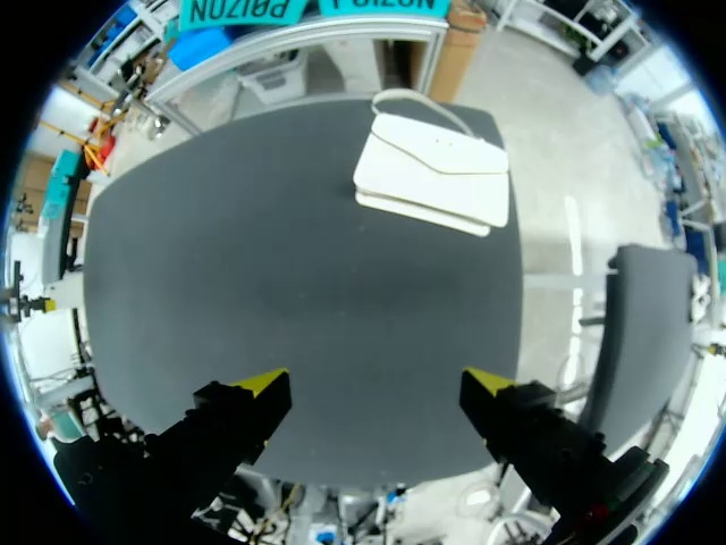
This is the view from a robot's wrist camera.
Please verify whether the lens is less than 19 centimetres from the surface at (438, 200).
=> No.
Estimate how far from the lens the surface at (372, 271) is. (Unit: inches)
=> 12.9 inches, roughly.
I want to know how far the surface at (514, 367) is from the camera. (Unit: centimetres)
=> Close to 32.8 centimetres.
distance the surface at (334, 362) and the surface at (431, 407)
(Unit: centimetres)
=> 16.5 centimetres or so.
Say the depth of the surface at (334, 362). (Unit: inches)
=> Depth: 12.9 inches.
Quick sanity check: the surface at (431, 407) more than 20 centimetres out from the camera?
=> Yes.
